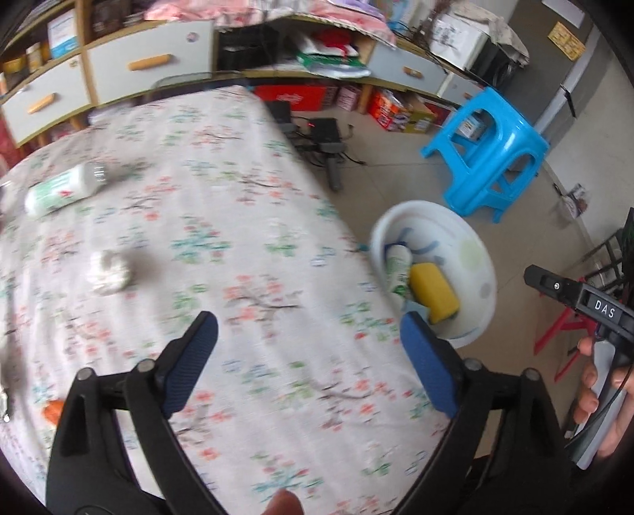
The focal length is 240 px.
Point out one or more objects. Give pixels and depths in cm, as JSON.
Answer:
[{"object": "floral tablecloth", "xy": [238, 222], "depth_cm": 20.5}, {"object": "crumpled white paper ball", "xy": [109, 273], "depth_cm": 14.0}]

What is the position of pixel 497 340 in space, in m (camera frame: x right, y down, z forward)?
(0.625, 0.302, 0.579)

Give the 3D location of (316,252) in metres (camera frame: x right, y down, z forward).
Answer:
(0.007, 0.003, 0.207)

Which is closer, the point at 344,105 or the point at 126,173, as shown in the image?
the point at 126,173

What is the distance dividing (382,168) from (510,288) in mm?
695

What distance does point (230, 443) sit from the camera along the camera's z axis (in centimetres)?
12.1

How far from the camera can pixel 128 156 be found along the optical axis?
21.3cm

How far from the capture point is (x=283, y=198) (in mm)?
227

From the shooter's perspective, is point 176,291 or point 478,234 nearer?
point 176,291

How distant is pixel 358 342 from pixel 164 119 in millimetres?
348

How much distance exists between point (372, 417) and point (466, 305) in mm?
234

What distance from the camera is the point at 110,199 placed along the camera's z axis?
185 millimetres

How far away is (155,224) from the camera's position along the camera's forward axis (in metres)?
0.185

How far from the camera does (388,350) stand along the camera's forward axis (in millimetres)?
177

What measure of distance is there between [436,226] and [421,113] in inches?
36.00

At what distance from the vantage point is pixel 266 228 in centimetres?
20.8

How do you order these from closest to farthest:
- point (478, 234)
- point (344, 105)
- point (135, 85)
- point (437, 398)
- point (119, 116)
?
point (437, 398), point (119, 116), point (135, 85), point (478, 234), point (344, 105)

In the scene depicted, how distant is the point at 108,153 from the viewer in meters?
0.208
